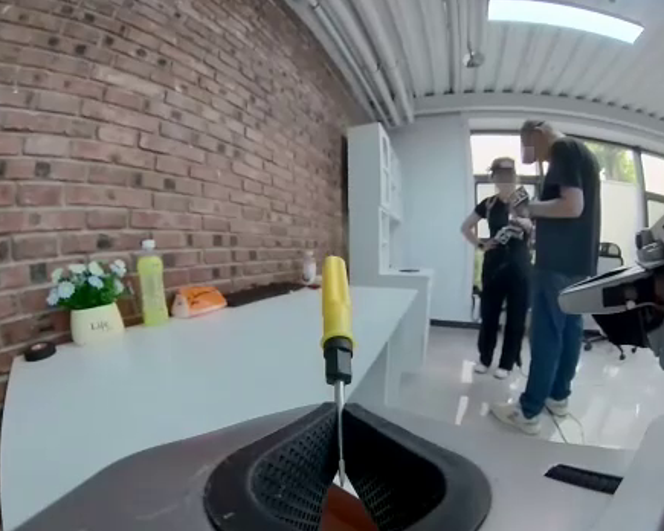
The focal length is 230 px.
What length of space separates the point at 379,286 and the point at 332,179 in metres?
0.84

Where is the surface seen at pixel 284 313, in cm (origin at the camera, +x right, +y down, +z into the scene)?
(-13.8, 13.8, 65.0)

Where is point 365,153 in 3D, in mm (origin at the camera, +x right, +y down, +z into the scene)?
(248, -845, 1660)

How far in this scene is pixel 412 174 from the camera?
8.607ft

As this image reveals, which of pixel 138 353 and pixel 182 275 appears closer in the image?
pixel 138 353

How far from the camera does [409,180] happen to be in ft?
8.66

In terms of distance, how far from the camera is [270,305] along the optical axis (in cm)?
74.6

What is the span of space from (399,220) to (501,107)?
1.90 meters

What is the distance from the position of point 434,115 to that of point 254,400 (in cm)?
329.4

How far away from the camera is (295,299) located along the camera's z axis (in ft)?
2.80

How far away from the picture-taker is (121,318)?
472mm

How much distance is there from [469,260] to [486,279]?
1069mm

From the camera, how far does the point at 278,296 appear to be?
0.91 meters

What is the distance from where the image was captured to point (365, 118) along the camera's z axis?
2.33 meters

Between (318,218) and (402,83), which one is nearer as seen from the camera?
(318,218)

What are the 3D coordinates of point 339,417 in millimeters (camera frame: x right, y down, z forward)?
(4, 71, 94)

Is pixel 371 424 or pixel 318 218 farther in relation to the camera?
pixel 318 218

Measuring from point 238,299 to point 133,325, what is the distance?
33.8cm

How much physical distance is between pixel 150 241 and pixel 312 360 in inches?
19.91

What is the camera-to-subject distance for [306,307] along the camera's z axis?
0.73m

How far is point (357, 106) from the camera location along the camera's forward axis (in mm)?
2101

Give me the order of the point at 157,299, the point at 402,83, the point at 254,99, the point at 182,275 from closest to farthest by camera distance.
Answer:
the point at 157,299 < the point at 182,275 < the point at 254,99 < the point at 402,83

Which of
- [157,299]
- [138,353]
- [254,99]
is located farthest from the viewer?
[254,99]
